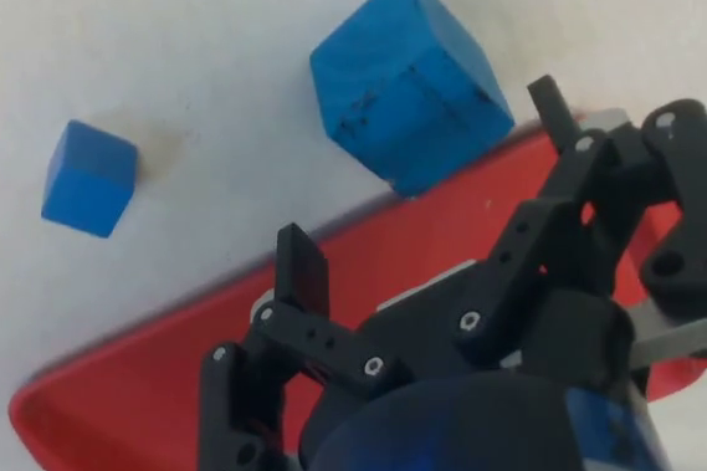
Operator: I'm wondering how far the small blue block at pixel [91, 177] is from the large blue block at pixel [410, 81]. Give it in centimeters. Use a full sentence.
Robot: The Euclidean distance from the large blue block at pixel [410, 81] to the small blue block at pixel [91, 177] measures 12.7 cm.
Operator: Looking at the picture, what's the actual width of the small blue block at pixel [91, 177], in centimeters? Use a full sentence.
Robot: A gripper closing on the small blue block at pixel [91, 177] needs an opening of about 3.6 cm.
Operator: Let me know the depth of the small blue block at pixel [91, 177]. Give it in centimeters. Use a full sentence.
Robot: From the lens, the small blue block at pixel [91, 177] is about 28.7 cm away.
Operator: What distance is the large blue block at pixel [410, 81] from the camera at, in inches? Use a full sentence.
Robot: The camera sees the large blue block at pixel [410, 81] at a depth of 9.4 in.
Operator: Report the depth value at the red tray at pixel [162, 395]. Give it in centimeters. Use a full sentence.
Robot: From the viewpoint of this photo, the red tray at pixel [162, 395] is 44.2 cm away.
